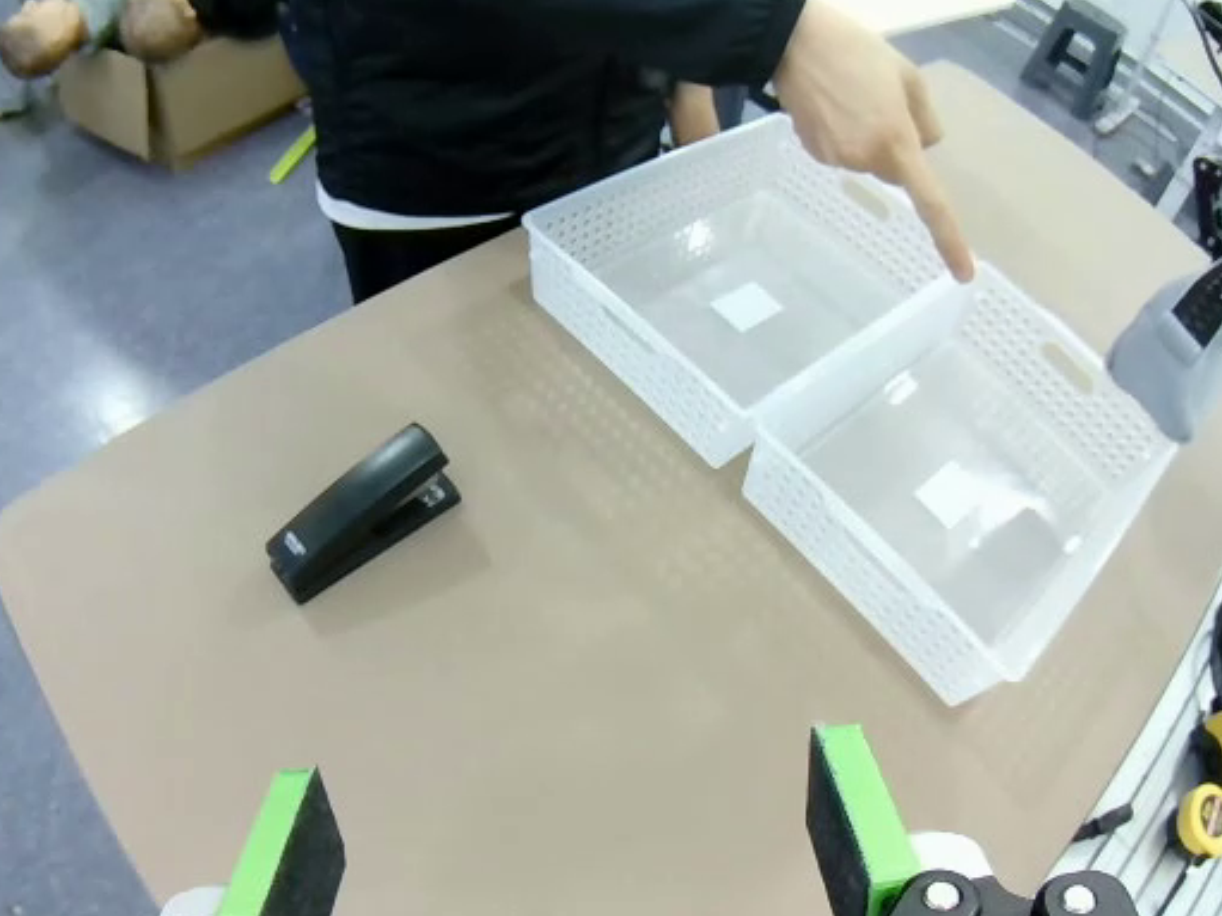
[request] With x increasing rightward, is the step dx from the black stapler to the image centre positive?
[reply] yes
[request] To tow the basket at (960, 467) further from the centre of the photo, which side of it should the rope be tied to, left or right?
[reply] right
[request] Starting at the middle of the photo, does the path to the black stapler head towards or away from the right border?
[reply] away from
